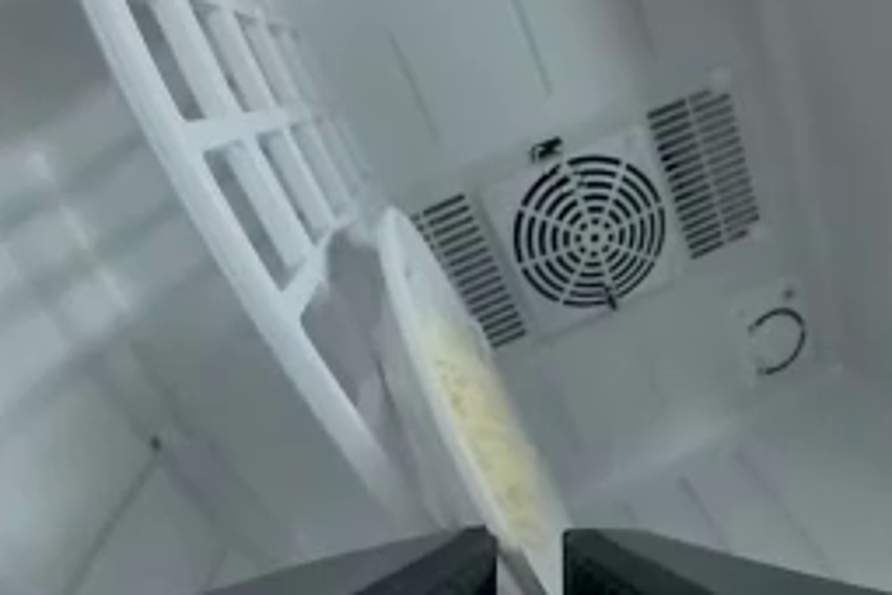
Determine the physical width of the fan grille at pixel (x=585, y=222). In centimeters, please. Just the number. 8.2
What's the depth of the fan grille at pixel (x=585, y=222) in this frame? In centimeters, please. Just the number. 26.1
